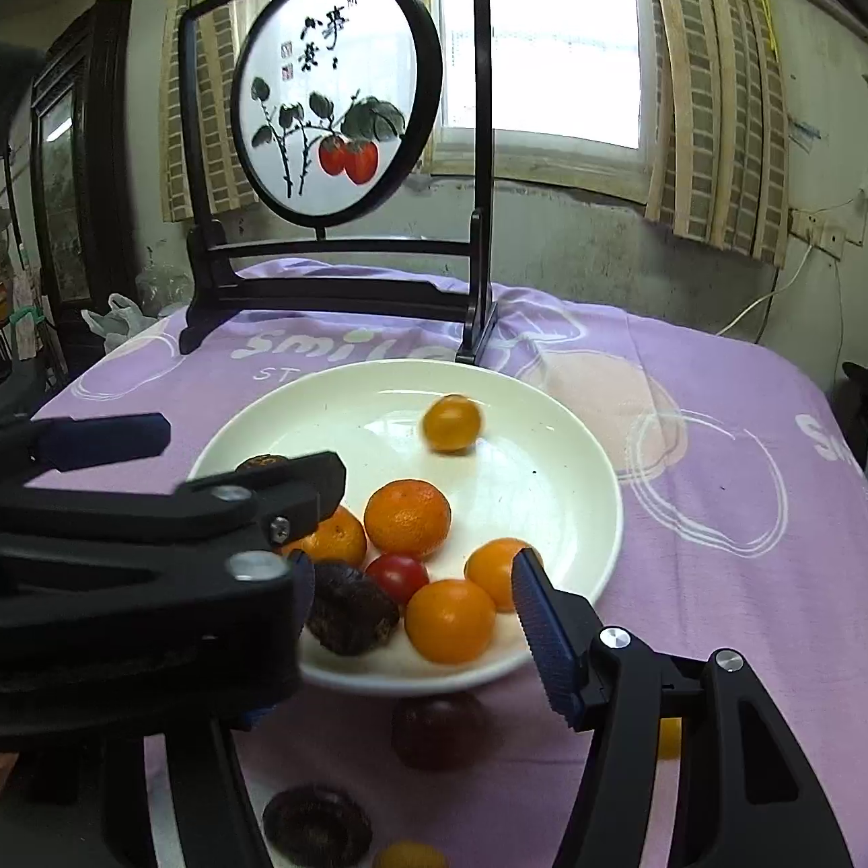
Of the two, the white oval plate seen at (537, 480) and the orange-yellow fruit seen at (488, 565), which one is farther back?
the white oval plate

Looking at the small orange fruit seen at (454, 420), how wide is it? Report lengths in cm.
4.0cm

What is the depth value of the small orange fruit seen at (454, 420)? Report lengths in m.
0.267m

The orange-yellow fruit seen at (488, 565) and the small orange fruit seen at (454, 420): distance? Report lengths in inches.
4.5in

